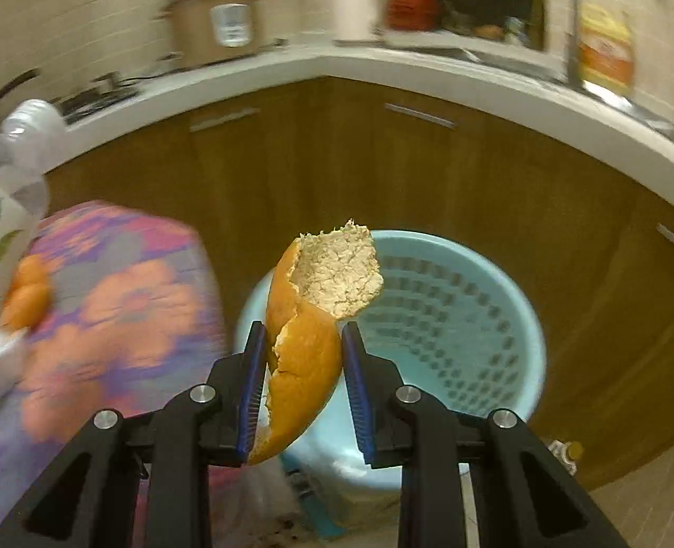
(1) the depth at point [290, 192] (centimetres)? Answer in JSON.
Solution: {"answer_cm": 77.6}
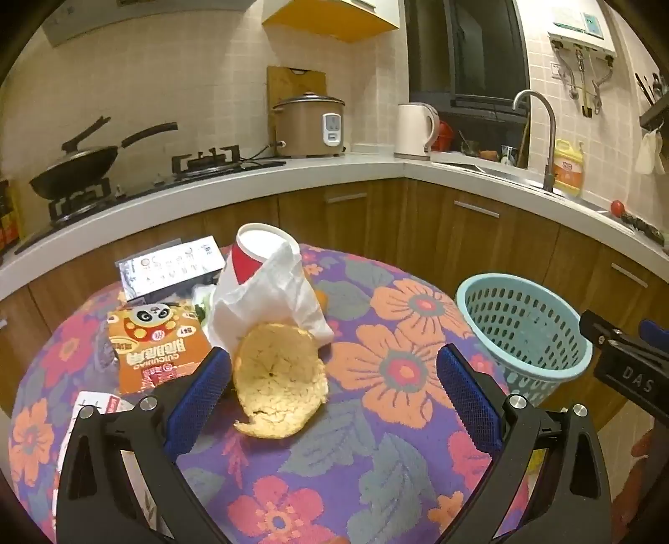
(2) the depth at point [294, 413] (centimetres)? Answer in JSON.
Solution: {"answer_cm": 15.6}
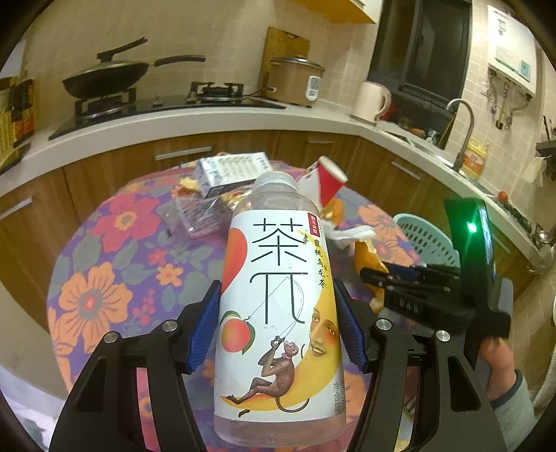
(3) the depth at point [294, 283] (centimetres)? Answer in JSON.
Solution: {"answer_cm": 9.6}
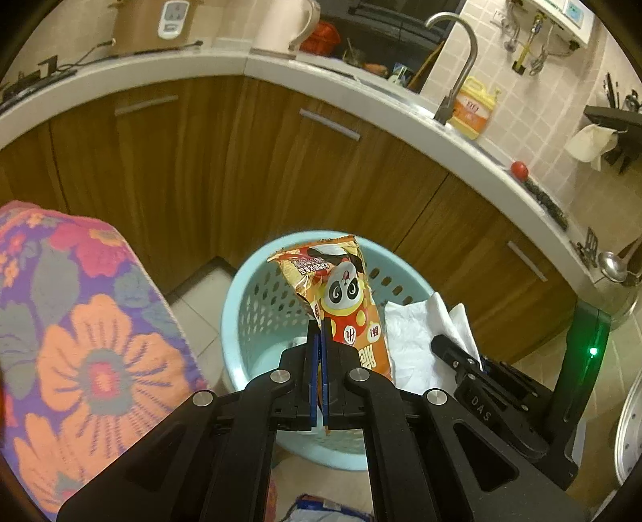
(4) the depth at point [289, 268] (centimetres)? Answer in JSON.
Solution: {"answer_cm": 12.3}
